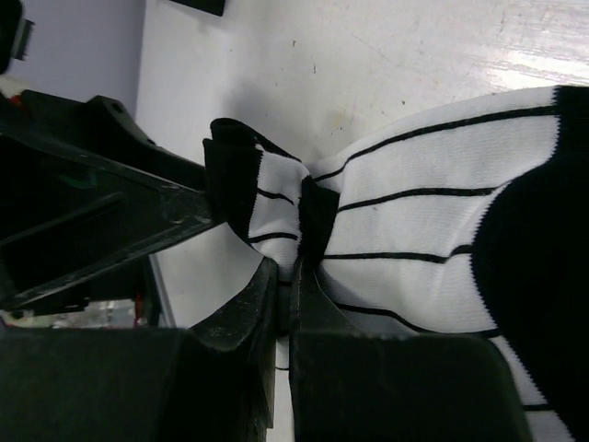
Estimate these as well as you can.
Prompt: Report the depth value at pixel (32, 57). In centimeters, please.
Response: Roughly 54.9 centimeters.

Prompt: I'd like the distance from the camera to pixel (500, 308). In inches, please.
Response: Roughly 2.9 inches.

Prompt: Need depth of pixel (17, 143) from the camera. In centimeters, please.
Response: Roughly 14.3 centimeters.

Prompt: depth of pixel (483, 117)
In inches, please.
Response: Roughly 3.3 inches.

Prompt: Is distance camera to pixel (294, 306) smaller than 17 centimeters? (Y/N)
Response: Y.

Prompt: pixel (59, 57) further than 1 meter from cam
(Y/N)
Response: N.

